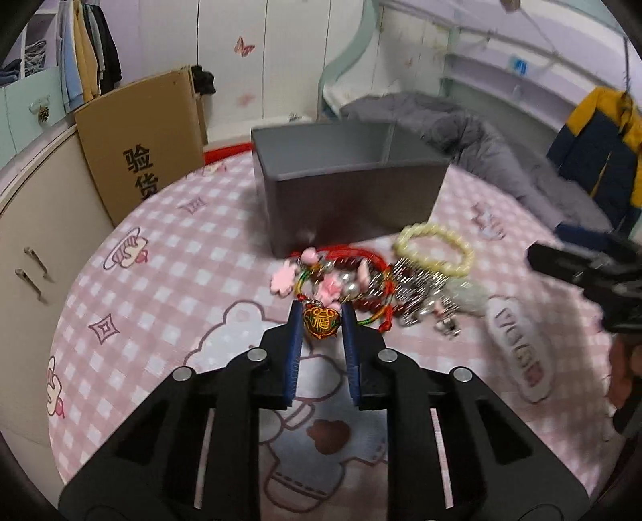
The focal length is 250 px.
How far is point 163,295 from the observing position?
0.147 meters

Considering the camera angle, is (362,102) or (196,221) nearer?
(196,221)

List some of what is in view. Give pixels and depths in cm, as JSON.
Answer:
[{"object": "red-gold heart-shaped charm", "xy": [321, 322], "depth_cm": 12.2}]

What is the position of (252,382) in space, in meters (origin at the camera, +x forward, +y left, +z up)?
(0.064, 0.021, -0.040)

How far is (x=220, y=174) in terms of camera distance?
0.257 meters

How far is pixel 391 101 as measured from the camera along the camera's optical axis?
4.122 ft

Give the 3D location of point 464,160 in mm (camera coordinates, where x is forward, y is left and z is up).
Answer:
(917, -626, 383)

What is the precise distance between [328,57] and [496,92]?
1.239 meters

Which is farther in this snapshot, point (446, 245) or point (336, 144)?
point (336, 144)

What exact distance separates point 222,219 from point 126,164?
786 mm

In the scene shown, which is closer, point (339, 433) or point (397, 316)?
point (339, 433)

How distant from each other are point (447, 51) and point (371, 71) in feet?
2.655

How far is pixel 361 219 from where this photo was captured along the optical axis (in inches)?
6.90

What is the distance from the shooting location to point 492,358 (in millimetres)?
125

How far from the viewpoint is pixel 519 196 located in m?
0.575

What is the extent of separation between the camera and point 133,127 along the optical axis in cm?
56.5

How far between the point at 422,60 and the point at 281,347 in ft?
7.108

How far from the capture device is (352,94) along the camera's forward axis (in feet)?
4.480
